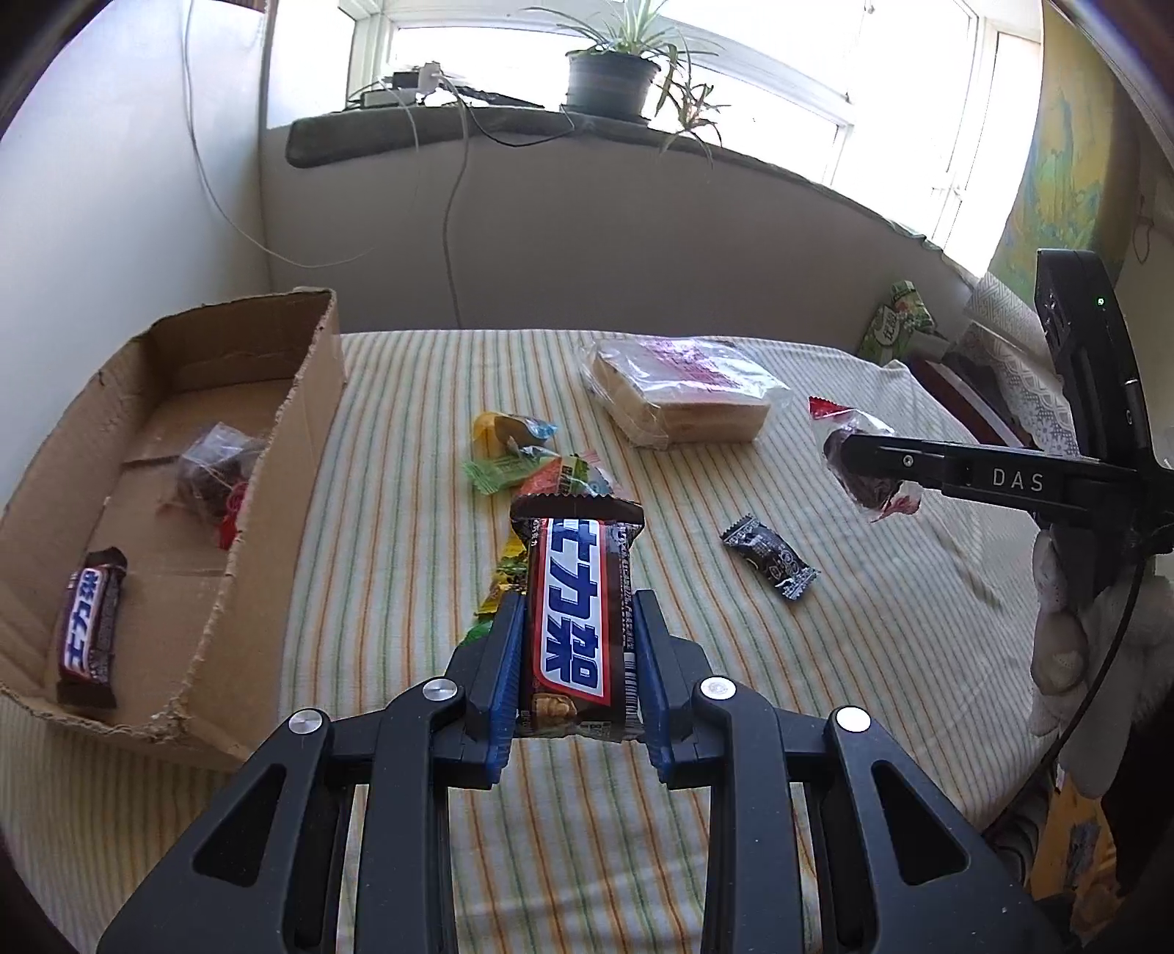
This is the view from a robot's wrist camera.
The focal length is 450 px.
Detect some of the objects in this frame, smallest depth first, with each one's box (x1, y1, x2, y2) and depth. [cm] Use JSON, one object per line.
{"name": "yellow candy packet", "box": [477, 529, 528, 616], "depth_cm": 17.6}
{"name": "yellow candy packet", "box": [472, 411, 558, 454], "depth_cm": 22.6}
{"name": "plastic-wrapped bread", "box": [584, 338, 788, 449], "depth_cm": 23.8}
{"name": "green plastic bag", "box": [857, 281, 936, 365], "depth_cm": 77.4}

